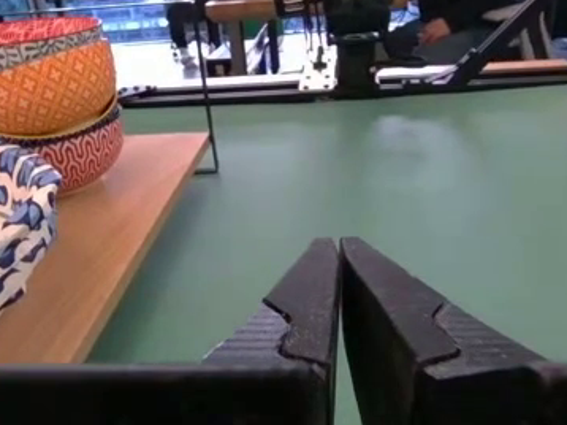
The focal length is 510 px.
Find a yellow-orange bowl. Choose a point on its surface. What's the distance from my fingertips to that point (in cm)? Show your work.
Where the fingertips would meet: at (335, 261), depth ≈ 11.0 cm
Yellow-orange bowl: at (49, 94), depth ≈ 37.9 cm
Ahead = object depth − fingertip depth = 37.9 − 11.0 = 26.9 cm
Right of the fingertips ≈ -18.7 cm
Down from the fingertips ≈ -7.6 cm
Total distance = √(ahead² + right² + down²) = √(26.9² + (-18.7)² + (-7.6)²) = 33.6 cm
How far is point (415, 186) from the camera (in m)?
0.509
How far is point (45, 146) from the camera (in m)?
0.395
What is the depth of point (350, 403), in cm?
27.4
